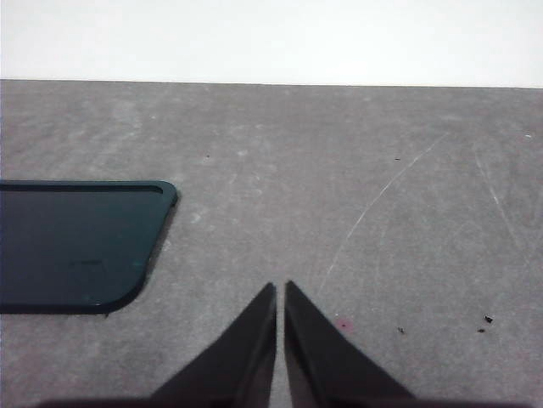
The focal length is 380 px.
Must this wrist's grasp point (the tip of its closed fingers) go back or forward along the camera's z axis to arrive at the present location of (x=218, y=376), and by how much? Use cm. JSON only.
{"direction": "back", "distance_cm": 5.1}

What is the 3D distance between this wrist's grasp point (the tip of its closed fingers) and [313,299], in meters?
0.155

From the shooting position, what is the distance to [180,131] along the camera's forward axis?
1.675ft

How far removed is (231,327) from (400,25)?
65.3 centimetres

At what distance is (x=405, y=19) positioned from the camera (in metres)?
0.617

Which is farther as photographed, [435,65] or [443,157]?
[435,65]

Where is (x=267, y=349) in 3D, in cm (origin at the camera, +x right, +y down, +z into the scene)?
(-0.3, 3.7, 9.6)

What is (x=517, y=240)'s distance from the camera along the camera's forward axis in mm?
328

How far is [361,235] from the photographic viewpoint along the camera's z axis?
1.086 feet

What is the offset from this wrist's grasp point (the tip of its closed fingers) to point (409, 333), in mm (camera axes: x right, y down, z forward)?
(84, 55, 125)

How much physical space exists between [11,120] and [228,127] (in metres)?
0.303

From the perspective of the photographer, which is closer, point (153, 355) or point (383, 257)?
point (153, 355)

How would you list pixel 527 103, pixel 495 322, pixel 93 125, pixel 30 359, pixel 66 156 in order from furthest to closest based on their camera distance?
pixel 527 103
pixel 93 125
pixel 66 156
pixel 495 322
pixel 30 359

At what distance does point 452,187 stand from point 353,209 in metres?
0.118

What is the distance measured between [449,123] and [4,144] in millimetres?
583

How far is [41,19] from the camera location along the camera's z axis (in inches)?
24.57

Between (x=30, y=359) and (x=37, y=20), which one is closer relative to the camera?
(x=30, y=359)

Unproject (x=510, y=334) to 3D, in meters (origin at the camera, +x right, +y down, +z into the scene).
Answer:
(0.150, 0.085, 0.249)

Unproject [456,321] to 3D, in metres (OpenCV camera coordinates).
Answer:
(0.119, 0.079, 0.257)

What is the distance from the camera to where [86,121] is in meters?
0.534

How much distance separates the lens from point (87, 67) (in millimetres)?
666

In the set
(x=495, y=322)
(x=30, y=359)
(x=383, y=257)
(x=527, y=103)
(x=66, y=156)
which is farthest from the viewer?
(x=527, y=103)

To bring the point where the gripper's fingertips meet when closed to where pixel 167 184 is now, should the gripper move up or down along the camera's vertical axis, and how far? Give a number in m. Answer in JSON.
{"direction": "up", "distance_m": 0.048}

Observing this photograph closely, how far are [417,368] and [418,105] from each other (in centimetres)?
47.3

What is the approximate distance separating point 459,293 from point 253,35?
0.523 meters

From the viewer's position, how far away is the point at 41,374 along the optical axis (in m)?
0.220

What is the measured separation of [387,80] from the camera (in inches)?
26.38
